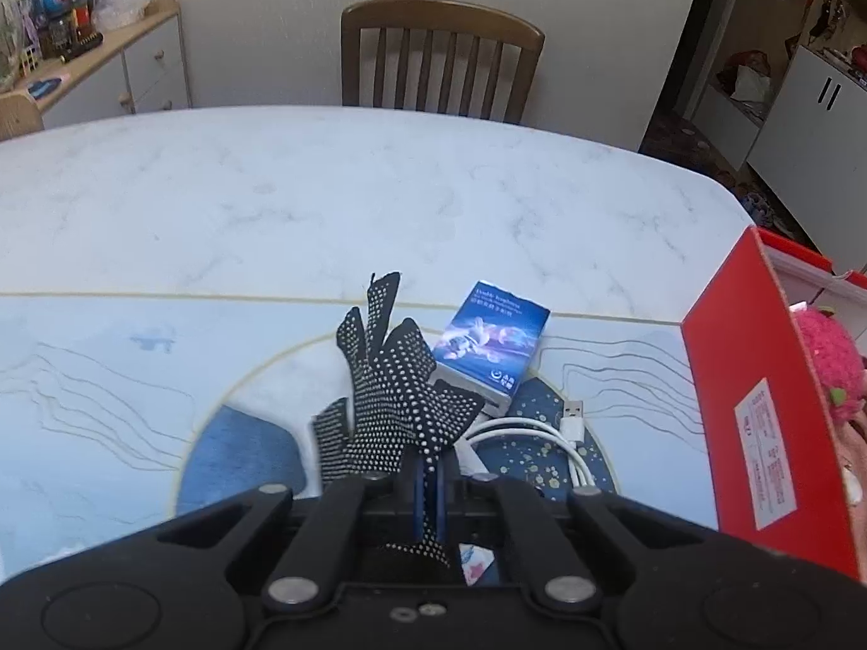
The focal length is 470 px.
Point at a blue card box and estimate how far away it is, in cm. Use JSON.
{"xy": [491, 344], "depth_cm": 26.3}
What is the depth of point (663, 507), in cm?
24.2
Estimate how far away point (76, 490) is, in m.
0.200
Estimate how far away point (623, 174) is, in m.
0.465
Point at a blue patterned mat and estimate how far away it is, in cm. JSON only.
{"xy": [65, 370], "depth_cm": 24.3}
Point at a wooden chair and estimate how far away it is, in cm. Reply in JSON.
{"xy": [443, 17], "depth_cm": 83.4}
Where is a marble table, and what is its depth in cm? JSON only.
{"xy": [317, 199], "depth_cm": 37.0}
